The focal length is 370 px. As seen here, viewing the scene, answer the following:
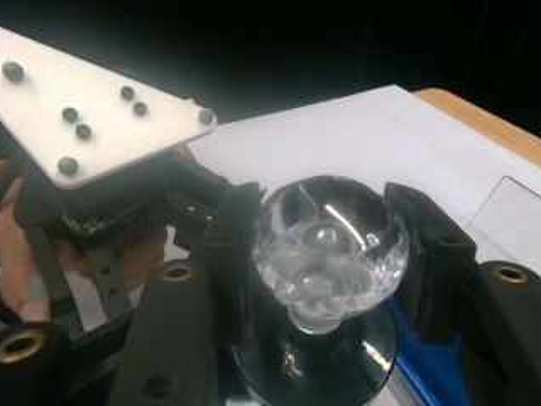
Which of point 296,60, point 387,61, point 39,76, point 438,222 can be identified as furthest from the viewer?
point 387,61

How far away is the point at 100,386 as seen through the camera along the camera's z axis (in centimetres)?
6.3

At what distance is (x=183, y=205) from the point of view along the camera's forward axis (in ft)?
0.609

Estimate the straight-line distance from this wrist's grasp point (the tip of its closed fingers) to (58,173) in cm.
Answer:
8.2

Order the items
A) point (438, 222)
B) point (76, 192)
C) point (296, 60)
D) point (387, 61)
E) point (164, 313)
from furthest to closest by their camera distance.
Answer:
point (387, 61)
point (296, 60)
point (76, 192)
point (438, 222)
point (164, 313)

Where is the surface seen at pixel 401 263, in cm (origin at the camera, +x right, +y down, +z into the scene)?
(3.0, 1.4, 8.2)

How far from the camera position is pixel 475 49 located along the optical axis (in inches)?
49.51

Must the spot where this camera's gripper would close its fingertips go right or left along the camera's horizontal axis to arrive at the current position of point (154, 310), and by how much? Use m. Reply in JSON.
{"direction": "left", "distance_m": 0.035}

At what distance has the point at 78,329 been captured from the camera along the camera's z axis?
0.474 feet

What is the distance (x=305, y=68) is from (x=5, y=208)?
112.0cm

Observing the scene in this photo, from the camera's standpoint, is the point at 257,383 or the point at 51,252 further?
the point at 51,252

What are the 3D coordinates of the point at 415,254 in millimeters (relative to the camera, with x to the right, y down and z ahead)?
(33, 12, 82)

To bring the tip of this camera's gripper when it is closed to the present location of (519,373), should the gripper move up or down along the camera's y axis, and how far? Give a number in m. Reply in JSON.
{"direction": "down", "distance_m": 0.016}

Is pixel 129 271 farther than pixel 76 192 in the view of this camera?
Yes

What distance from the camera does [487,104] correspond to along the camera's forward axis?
1323 millimetres

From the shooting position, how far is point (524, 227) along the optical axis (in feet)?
0.765

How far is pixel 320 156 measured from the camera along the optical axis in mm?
428

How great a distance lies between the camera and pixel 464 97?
137.1 cm

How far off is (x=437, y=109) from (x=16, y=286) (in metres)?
0.524

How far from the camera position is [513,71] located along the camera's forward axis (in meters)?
1.232

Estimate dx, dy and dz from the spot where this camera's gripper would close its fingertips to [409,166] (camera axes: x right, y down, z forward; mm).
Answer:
(144, -50, 298)

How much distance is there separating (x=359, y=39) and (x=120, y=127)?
4.243 ft

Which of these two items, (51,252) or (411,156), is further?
(411,156)

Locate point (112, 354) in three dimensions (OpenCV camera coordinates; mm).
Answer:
(-28, 27, 68)

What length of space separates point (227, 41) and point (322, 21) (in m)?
0.328

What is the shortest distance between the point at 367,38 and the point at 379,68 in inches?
5.74
